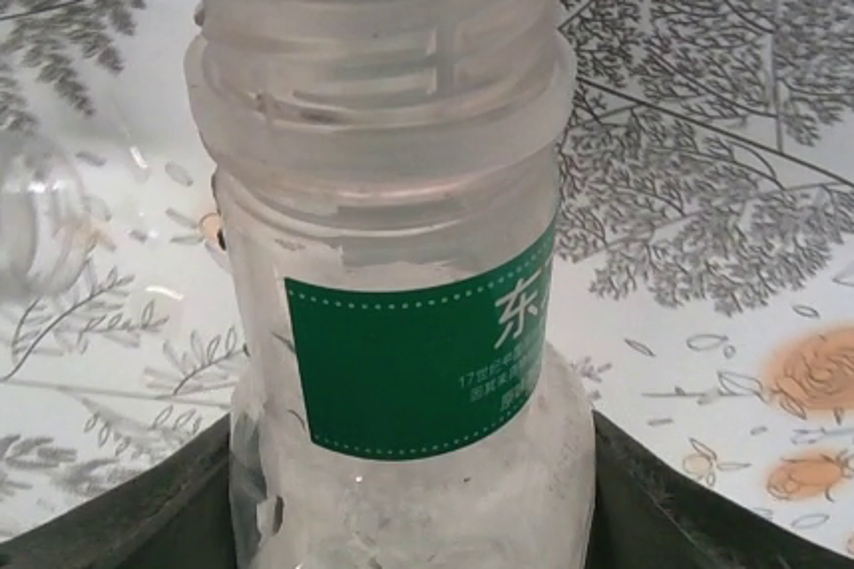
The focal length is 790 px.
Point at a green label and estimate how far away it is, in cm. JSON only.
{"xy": [415, 375], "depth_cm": 9.2}
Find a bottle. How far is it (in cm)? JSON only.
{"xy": [379, 60], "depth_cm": 7.9}
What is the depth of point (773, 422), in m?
0.197
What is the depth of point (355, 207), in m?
0.082
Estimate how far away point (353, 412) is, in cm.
9.5
